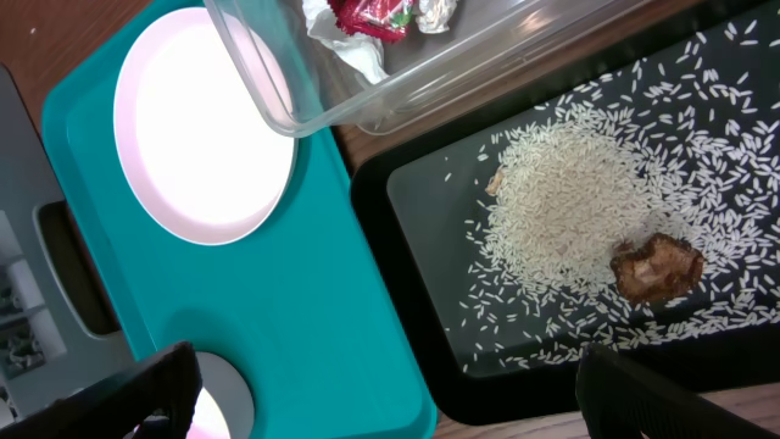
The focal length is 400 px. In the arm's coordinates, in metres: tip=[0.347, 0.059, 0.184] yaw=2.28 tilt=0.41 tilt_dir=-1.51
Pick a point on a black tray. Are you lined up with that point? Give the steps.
Black tray: pixel (726, 360)
Where the gripper would land: (479, 221)
Gap right in the picture ≈ 0.149 m
Gap up in the picture ≈ -0.074 m
Picture right, in the arm's axes = (cos(yaw), sin(yaw)) = (cos(2.28), sin(2.28)) = (-0.651, 0.759)
Picture up, in the arm's axes = (-sin(yaw), cos(yaw)) = (-0.759, -0.651)
Move = gap right × picture right + gap up × picture up = 0.149 × (-0.651, 0.759) + (-0.074) × (-0.759, -0.651) = (-0.041, 0.161) m
Goal = tip + move = (0.347, 0.059) + (-0.041, 0.161) = (0.306, 0.220) m
Length of the move = √((-0.041)² + 0.161²) = 0.166 m
Lined up (within 0.02 m)? 0.166 ≥ 0.02, so no
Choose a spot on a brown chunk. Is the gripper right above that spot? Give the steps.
Brown chunk: pixel (659, 270)
Where the gripper would land: (479, 221)
Gap right in the picture ≈ 0.104 m
Gap up in the picture ≈ -0.017 m
Picture right, in the arm's axes = (cos(yaw), sin(yaw)) = (cos(2.28), sin(2.28)) = (-0.651, 0.759)
Picture up, in the arm's axes = (-sin(yaw), cos(yaw)) = (-0.759, -0.651)
Move = gap right × picture right + gap up × picture up = 0.104 × (-0.651, 0.759) + (-0.017) × (-0.759, -0.651) = (-0.055, 0.090) m
Goal = tip + move = (0.347, 0.059) + (-0.055, 0.090) = (0.292, 0.149) m
Length of the move = √((-0.055)² + 0.090²) = 0.105 m
Lined up (within 0.02 m)? 0.105 ≥ 0.02, so no
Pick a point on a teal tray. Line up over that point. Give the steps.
Teal tray: pixel (274, 299)
Where the gripper would land: (479, 221)
Gap right in the picture ≈ -0.171 m
Gap up in the picture ≈ -0.081 m
Picture right, in the arm's axes = (cos(yaw), sin(yaw)) = (cos(2.28), sin(2.28)) = (-0.651, 0.759)
Picture up, in the arm's axes = (-sin(yaw), cos(yaw)) = (-0.759, -0.651)
Move = gap right × picture right + gap up × picture up = -0.171 × (-0.651, 0.759) + (-0.081) × (-0.759, -0.651) = (0.173, -0.077) m
Goal = tip + move = (0.347, 0.059) + (0.173, -0.077) = (0.520, -0.018) m
Length of the move = √(0.173² + (-0.077)²) = 0.189 m
Lined up before the move (within 0.02 m)? 0.189 ≥ 0.02, so no
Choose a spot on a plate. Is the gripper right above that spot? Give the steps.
Plate: pixel (207, 160)
Where the gripper would land: (479, 221)
Gap right in the picture ≈ -0.229 m
Gap up in the picture ≈ 0.039 m
Picture right, in the arm's axes = (cos(yaw), sin(yaw)) = (cos(2.28), sin(2.28)) = (-0.651, 0.759)
Picture up, in the arm's axes = (-sin(yaw), cos(yaw)) = (-0.759, -0.651)
Move = gap right × picture right + gap up × picture up = -0.229 × (-0.651, 0.759) + 0.039 × (-0.759, -0.651) = (0.119, -0.199) m
Goal = tip + move = (0.347, 0.059) + (0.119, -0.199) = (0.466, -0.140) m
Length of the move = √(0.119² + (-0.199)²) = 0.232 m
Lined up (within 0.02 m)? 0.232 ≥ 0.02, so no
